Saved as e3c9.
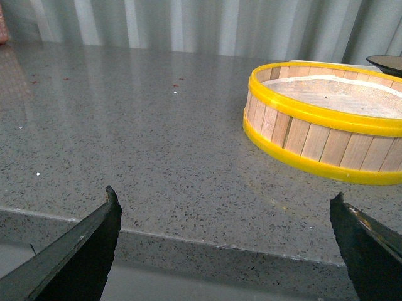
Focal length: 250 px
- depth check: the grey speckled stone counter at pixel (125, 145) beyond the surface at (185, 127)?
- no
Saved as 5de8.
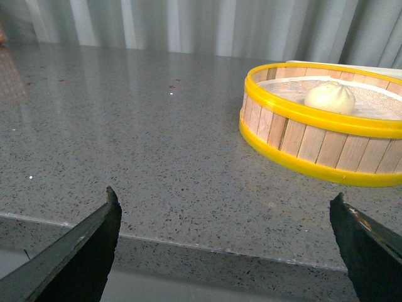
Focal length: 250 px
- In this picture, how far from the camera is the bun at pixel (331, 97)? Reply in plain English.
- Around 29.4 centimeters.
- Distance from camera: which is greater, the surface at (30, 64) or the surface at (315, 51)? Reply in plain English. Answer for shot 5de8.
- The surface at (315, 51) sits farther back.
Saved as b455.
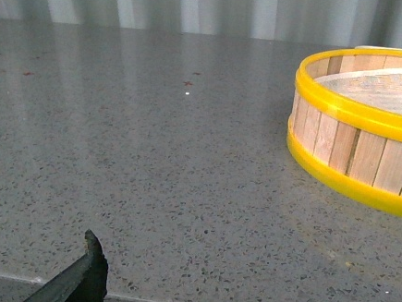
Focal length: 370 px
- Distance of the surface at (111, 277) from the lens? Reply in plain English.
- 18.8 centimeters, roughly.
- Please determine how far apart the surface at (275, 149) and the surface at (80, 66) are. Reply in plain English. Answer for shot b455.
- They're about 34.6 centimeters apart.
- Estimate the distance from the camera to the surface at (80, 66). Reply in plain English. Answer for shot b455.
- Roughly 54.5 centimeters from the viewpoint.
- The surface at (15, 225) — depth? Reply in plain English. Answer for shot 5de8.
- Roughly 19.2 centimeters.
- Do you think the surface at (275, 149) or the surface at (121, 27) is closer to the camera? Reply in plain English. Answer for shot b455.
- The surface at (275, 149) is nearer the lens.
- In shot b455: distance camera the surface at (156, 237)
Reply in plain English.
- The camera is 21.6 centimeters from the surface at (156, 237).
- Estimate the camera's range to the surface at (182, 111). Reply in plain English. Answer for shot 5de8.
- Approximately 37.4 centimeters.
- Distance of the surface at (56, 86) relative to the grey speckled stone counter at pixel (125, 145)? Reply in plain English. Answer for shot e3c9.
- That's roughly 26.3 centimeters.
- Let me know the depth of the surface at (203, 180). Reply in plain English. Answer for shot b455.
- The camera is 27.2 centimeters from the surface at (203, 180).
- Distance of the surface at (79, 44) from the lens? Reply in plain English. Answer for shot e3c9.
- The surface at (79, 44) sits about 82.0 centimeters away.
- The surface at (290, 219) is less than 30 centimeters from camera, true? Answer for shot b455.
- yes
